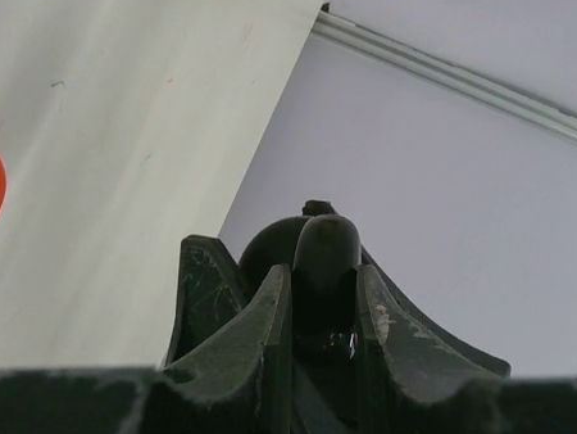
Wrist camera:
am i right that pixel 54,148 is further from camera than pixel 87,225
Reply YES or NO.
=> NO
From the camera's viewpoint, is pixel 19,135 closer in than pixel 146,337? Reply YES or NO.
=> YES
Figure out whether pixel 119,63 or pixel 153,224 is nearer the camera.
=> pixel 119,63
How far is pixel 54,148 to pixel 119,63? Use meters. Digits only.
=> 0.060
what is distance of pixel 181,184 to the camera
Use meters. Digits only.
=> 0.471
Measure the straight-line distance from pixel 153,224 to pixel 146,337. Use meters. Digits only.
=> 0.191
